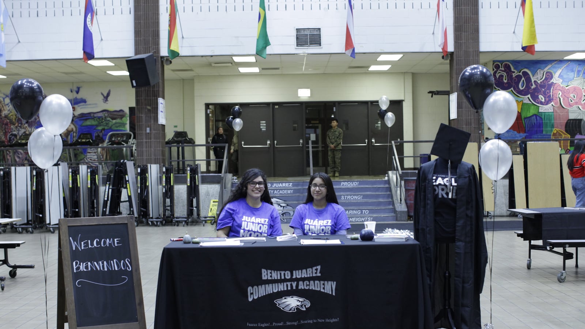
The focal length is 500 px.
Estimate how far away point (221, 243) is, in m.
3.856
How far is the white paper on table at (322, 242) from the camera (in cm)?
386.3
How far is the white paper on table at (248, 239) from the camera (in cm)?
406.2
